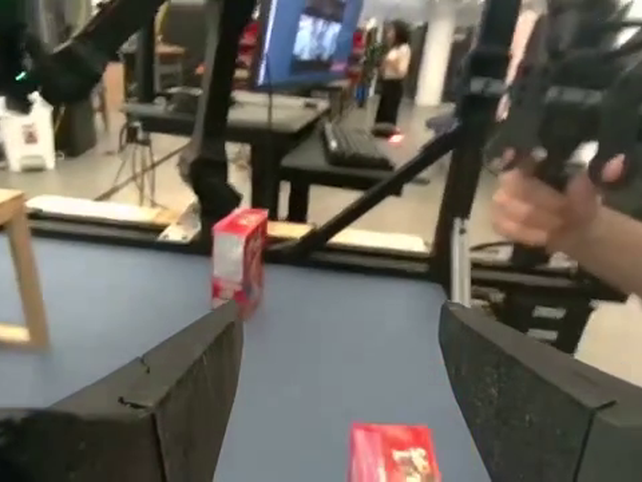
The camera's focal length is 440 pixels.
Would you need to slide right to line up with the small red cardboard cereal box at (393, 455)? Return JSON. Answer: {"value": true}
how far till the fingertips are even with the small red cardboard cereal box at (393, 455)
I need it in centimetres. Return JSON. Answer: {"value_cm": 7.3}
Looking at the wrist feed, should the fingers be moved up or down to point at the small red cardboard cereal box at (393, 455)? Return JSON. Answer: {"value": "down"}
